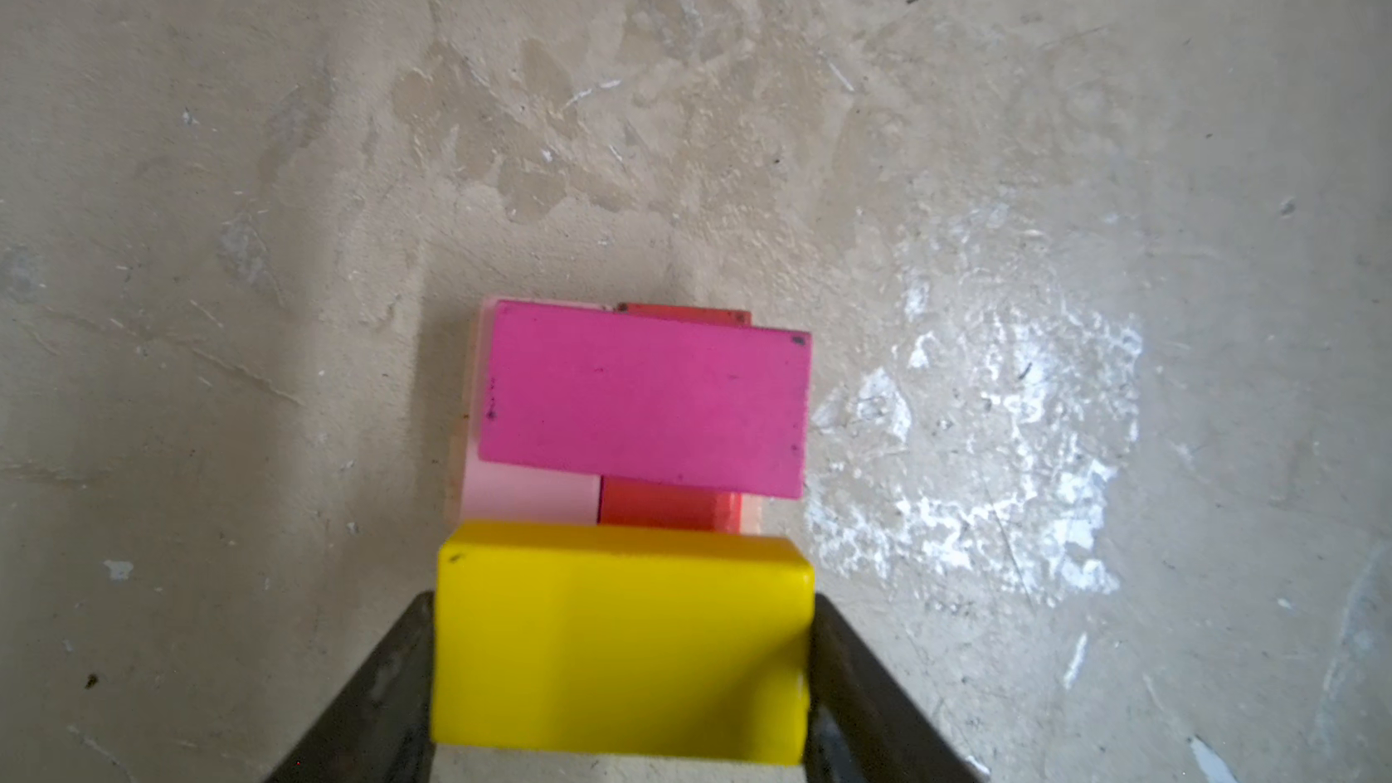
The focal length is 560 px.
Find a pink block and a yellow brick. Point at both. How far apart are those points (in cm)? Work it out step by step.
Pink block: at (632, 396), depth ≈ 10.4 cm
Yellow brick: at (615, 638), depth ≈ 8.3 cm
Difference across the image ≈ 3.1 cm
Depth difference = 10.4 − 8.3 = 2.1 cm
Straight-line distance = √(difference across the image² + depth difference²) = √(3.1² + 2.1²) = 3.7 cm
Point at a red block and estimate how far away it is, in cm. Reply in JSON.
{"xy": [637, 503], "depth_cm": 11.4}
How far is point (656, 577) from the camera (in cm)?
8.4
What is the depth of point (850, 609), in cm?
14.0
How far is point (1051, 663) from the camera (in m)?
0.136
